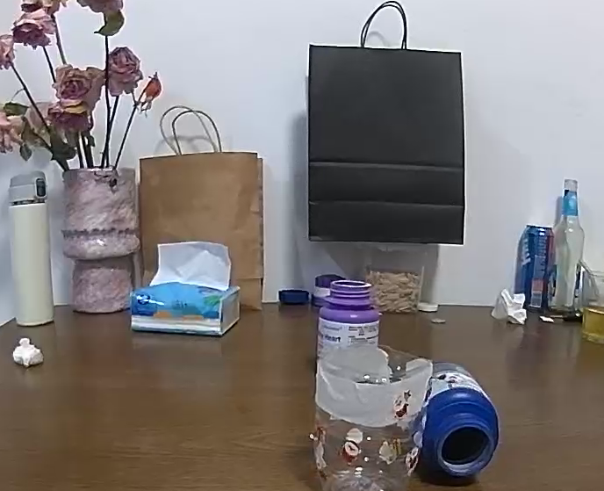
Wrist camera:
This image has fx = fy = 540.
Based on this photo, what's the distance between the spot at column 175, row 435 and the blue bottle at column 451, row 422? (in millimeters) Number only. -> 219
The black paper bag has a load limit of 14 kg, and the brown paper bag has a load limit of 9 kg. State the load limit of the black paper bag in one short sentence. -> The black paper bag has a load limit of 14 kg.
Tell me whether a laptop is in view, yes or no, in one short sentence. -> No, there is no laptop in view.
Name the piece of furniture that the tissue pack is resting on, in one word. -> Table
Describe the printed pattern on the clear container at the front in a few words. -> Small red and white festive figures
